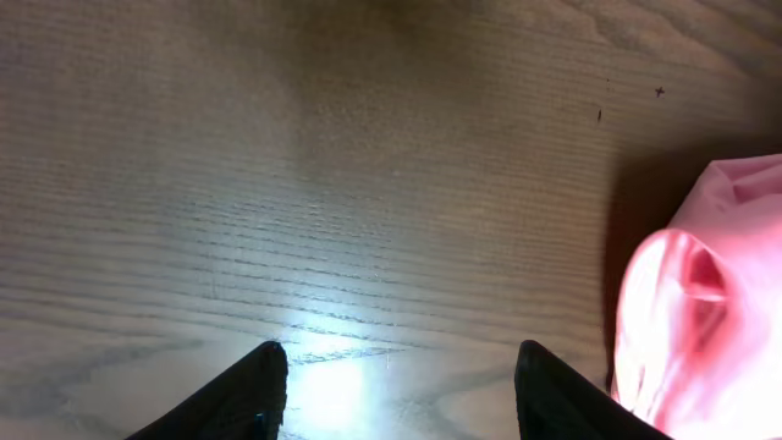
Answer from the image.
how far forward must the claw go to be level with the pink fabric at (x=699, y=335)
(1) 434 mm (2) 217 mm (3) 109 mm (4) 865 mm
3
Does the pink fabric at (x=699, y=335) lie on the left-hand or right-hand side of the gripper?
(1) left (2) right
2
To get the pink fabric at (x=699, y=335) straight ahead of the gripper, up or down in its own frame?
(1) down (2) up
1
